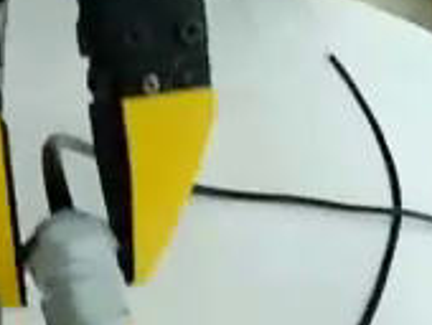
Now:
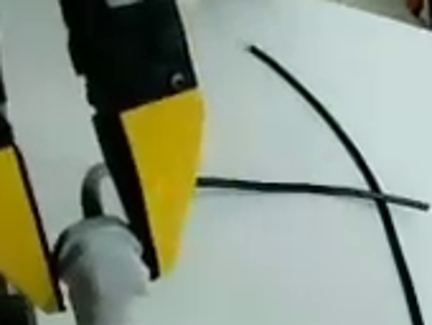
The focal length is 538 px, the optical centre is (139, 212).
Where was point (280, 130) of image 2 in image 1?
[291, 132]
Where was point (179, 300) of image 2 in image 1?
[162, 306]
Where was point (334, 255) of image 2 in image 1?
[330, 268]
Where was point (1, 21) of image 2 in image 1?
out of view
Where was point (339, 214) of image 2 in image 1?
[341, 226]
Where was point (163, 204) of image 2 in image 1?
moved
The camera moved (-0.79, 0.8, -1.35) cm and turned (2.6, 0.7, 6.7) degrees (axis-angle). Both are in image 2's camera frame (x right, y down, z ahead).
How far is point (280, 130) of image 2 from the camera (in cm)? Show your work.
In image 1: (291, 132)
Lens distortion: too large to triangulate
Estimated depth ~ 42.0 cm
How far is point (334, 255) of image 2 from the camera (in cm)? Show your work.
In image 1: (330, 268)
Lens distortion: too large to triangulate
Estimated depth ~ 34.9 cm
